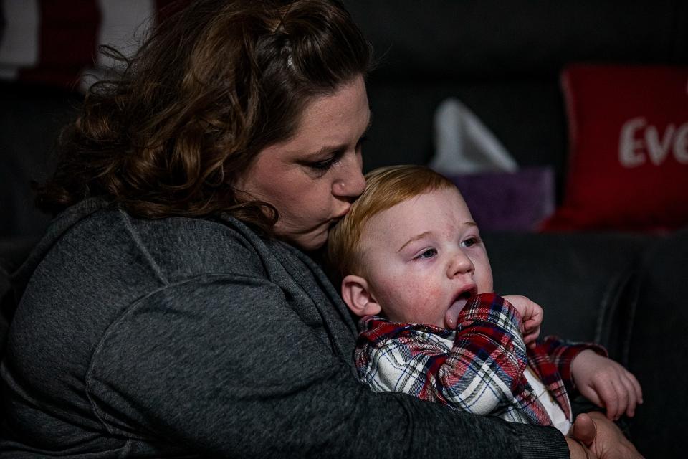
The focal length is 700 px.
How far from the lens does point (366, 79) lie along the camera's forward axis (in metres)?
1.18

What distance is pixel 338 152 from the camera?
1.11 m

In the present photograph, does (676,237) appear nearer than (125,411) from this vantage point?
No

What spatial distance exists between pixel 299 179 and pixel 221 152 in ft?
0.45

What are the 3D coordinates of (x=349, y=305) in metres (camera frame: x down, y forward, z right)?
(0.14, 1.27, 0.01)

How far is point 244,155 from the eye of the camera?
106 cm

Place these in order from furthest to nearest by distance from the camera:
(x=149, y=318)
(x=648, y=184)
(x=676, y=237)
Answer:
(x=648, y=184) → (x=676, y=237) → (x=149, y=318)

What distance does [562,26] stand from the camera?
98.0 inches

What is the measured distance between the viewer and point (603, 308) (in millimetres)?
1522

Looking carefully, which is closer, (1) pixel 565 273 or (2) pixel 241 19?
(2) pixel 241 19

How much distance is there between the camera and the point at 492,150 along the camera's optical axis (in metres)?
2.40

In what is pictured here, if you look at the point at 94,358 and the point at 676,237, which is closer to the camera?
the point at 94,358

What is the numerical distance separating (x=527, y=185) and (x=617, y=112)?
15.8 inches

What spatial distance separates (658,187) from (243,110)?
1720mm

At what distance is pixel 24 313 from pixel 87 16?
5.08 feet

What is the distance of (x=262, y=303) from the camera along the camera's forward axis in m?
0.93

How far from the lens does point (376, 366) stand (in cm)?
112

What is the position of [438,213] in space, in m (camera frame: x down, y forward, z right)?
(-0.03, 1.20, 0.16)

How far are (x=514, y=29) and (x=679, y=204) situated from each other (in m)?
0.83

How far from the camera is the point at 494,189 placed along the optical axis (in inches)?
90.3

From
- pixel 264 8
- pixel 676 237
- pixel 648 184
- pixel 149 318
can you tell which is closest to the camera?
pixel 149 318

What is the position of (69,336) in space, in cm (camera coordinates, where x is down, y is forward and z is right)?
(14, 93, -37)

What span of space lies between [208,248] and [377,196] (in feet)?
1.26
